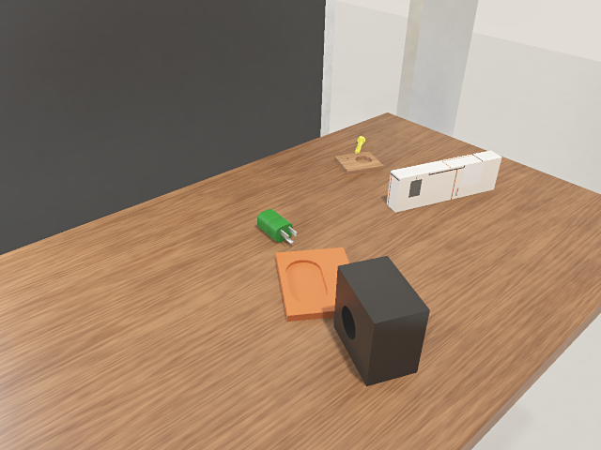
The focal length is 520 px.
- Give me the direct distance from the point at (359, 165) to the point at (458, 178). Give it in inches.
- 7 inches
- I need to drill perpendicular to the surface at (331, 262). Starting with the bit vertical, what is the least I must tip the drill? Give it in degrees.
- 0 deg
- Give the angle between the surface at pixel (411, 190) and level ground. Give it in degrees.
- 90 deg
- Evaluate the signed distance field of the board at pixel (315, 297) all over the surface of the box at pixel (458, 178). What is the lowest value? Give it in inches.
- 5 inches
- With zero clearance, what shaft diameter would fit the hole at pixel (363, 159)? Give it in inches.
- 1 inch
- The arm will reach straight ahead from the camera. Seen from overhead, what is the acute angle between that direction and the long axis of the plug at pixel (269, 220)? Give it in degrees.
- 38 deg
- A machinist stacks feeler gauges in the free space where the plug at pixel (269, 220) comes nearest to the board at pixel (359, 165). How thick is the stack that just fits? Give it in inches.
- 7 inches
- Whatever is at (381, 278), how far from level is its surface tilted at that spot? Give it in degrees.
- 0 deg
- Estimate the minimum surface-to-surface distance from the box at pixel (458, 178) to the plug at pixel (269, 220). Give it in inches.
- 6 inches
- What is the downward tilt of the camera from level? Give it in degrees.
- 34 deg
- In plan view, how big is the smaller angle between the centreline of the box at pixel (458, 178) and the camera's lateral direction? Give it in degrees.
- 23 deg
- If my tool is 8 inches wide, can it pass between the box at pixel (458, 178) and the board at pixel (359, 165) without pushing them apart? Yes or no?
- No
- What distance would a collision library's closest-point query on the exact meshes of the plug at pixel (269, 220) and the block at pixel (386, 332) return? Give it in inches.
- 6 inches
